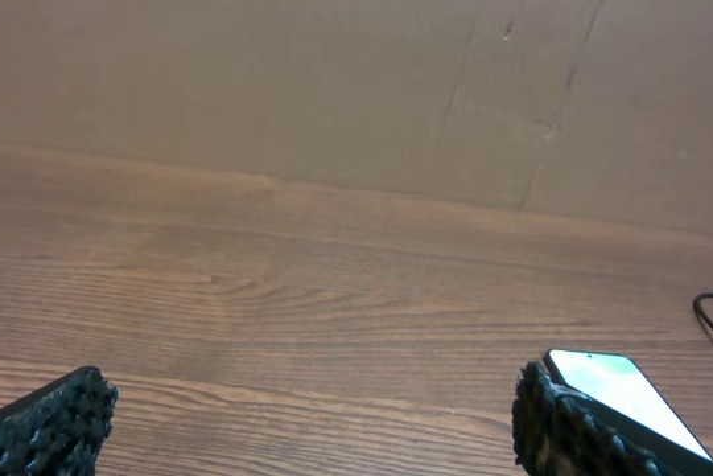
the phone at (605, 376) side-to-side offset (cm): right 23.0
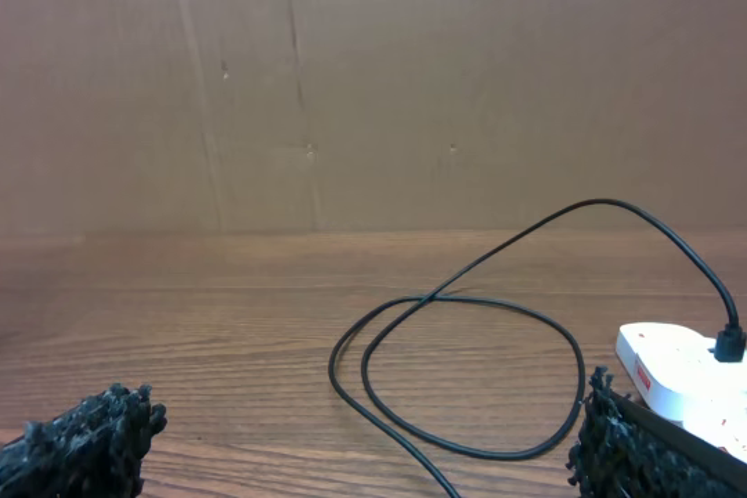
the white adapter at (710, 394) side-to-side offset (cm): right 20.2
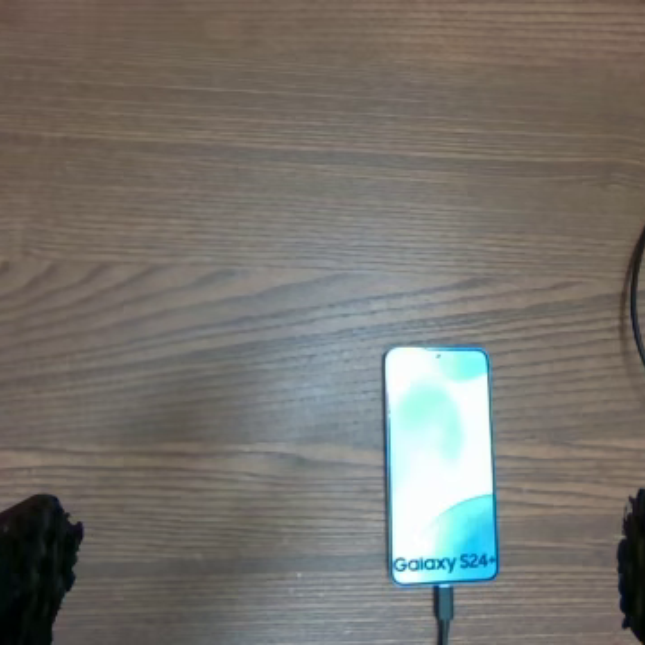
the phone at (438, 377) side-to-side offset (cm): right 5.8
